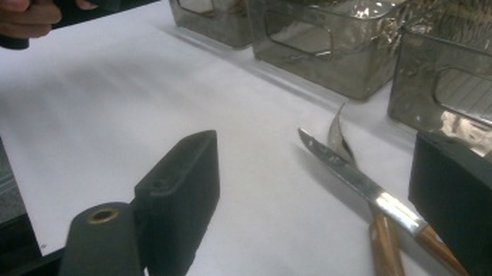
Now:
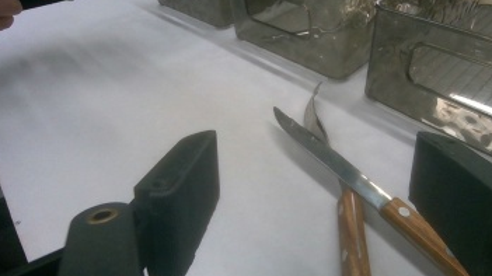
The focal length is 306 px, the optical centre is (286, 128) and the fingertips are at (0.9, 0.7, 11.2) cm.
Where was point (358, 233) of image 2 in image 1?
[394, 260]
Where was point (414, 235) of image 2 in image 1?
[450, 259]
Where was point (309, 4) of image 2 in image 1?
[330, 26]
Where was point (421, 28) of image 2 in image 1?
[445, 50]
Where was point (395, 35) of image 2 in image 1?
[420, 57]
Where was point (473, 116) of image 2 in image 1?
out of view
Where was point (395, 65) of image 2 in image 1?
[420, 86]
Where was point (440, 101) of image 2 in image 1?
[466, 122]
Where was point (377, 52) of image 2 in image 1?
[401, 73]
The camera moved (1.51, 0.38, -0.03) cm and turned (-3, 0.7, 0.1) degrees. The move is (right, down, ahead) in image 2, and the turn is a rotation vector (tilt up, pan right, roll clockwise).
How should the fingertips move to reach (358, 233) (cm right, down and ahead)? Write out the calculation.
In image 1: (394, 260)
Lens distortion: small
Corrected for the turn = (394, 260) rotated by (3, -0.7, -0.1) degrees = (388, 241)
Shift in x = 388 - 358 = 30 px
Pixels from centre = 388 - 286 = 102 px
Depth = (focal length · move right - pixels from centre · move ahead) / shift = (306 · 1.51 - 102 · (-0.03)) / 30 = (462.06 - (-3.06)) / 30 = 465.12 / 30 = 15.5 cm
Right of the camera = (x - centre x) · depth / focal length = (358 - 286) · 15.5 / 306 = 3.6 cm
Down from the camera = (y - centre y) · depth / focal length = (233 - 128) · 15.5 / 306 = 5.3 cm
From the fingertips = (right, down, depth) - fingertips = (3.6, 5.3, 15.5) - (0.9, 0.7, 11.2) = (2.7, 4.6, 4.3) cm
Would the fingertips close on that exact spot? no
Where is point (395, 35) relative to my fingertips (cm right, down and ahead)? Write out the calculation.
In image 1: (420, 57)
Lens distortion: small
Corrected for the turn = (420, 57) rotated by (3, -0.7, -0.1) degrees = (417, 40)
Shift in x = 417 - 395 = 22 px
Pixels from centre = 417 - 286 = 131 px
Depth = (focal length · move right - pixels from centre · move ahead) / shift = (306 · 1.51 - 131 · (-0.03)) / 22 = (462.06 - (-3.93)) / 22 = 465.99 / 22 = 21.2 cm
Right of the camera = (x - centre x) · depth / focal length = (395 - 286) · 21.2 / 306 = 7.6 cm
Down from the camera = (y - centre y) · depth / focal length = (35 - 128) · 21.2 / 306 = -6.4 cm
From the fingertips = (right, down, depth) - fingertips = (7.6, -6.4, 21.2) - (0.9, 0.7, 11.2) = (6.7, -7.1, 10.0) cm
Would the fingertips close on that exact spot? no
